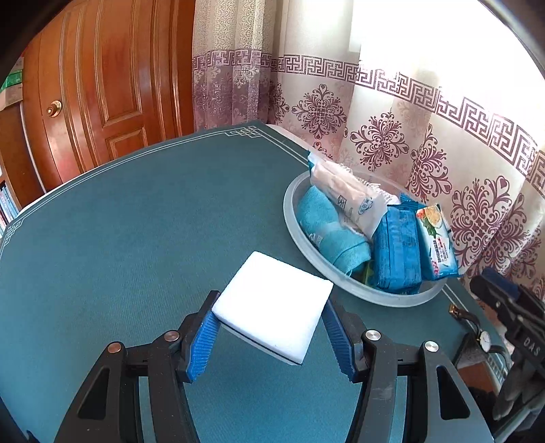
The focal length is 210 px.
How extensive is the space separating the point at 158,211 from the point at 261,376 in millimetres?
234

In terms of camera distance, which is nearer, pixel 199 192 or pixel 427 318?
pixel 427 318

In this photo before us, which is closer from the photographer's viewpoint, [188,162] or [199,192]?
[199,192]

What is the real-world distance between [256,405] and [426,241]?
0.215 m

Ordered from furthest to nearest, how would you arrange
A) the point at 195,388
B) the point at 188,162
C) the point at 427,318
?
the point at 188,162, the point at 427,318, the point at 195,388

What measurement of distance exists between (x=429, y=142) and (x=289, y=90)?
0.336 m

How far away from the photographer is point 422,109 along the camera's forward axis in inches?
9.85

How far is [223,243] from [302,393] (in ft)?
0.558

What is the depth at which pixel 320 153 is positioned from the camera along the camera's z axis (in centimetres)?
40.2

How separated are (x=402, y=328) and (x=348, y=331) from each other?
0.470 ft

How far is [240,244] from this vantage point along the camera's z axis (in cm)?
22.8

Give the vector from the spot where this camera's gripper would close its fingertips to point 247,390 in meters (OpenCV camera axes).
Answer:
(-0.021, 0.082, 0.001)

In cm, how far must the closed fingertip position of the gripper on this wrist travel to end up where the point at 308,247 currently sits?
7.1

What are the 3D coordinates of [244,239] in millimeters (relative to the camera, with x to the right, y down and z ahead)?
(-33, 0, 234)

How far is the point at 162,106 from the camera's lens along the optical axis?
26.80 inches

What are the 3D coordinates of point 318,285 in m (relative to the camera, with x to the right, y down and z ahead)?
(0.023, 0.025, 0.109)

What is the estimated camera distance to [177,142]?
0.397m

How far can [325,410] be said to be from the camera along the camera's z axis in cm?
12.2

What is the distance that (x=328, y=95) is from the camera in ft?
1.336

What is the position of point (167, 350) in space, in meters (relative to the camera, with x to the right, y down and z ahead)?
(-0.042, 0.044, 0.066)

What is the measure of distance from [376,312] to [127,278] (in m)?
0.262

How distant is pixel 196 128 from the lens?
612 mm

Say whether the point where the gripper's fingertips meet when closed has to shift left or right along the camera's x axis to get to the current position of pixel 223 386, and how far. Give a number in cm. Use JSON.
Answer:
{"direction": "left", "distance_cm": 3.9}

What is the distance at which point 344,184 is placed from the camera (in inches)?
8.45

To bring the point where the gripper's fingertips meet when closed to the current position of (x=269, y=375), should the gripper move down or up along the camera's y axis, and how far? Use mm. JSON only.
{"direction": "down", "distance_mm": 73}

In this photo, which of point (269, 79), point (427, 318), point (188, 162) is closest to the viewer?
point (427, 318)
